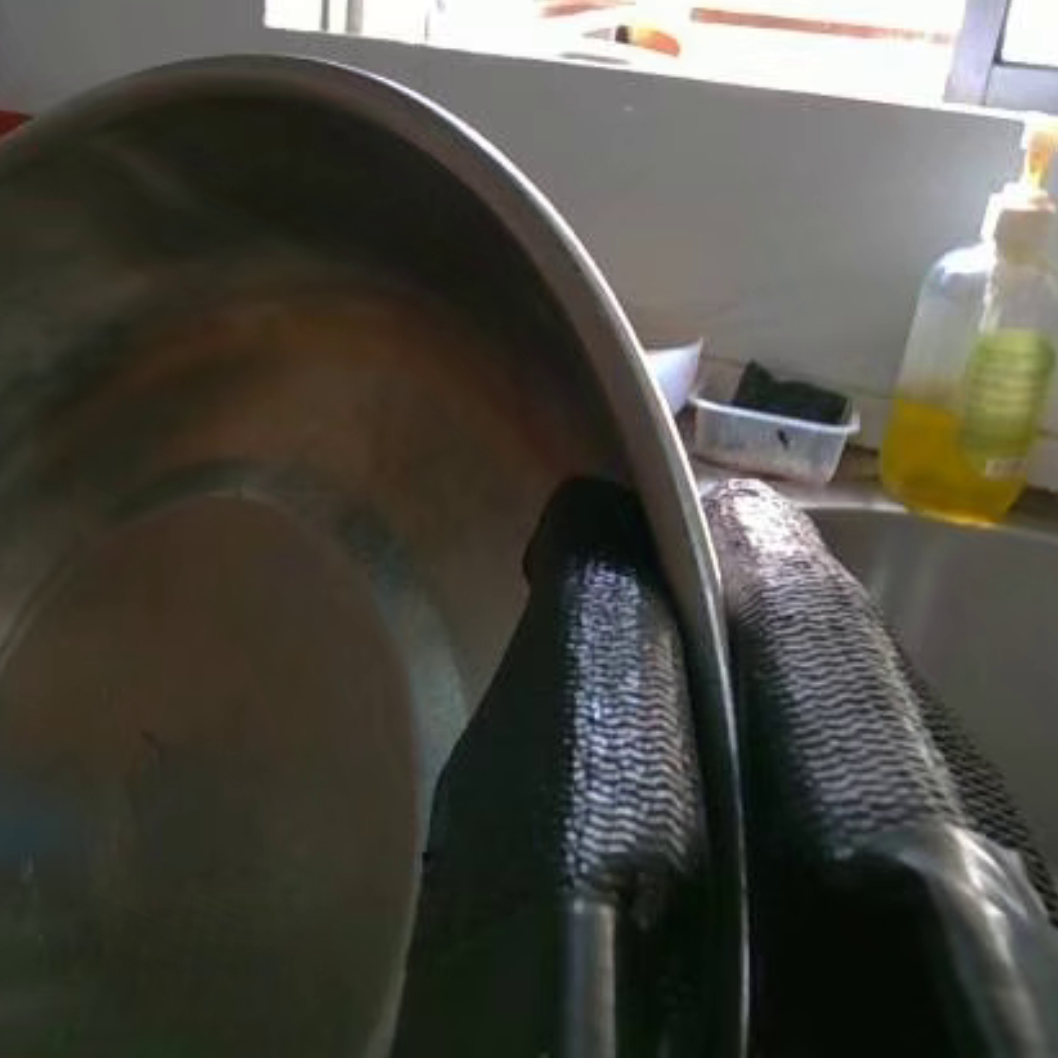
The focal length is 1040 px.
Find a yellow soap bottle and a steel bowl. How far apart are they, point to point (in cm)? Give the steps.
Yellow soap bottle: at (976, 369), depth ≈ 49.4 cm
Steel bowl: at (158, 464), depth ≈ 17.0 cm
Gap across the image ≈ 26.1 cm
Depth gap = 49.4 - 17.0 = 32.4 cm
Straight-line distance = √(gap across the image² + depth gap²) = √(26.1² + 32.4²) = 41.6 cm
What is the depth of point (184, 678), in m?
0.153
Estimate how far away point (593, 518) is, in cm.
8.2
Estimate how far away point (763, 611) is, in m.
0.073
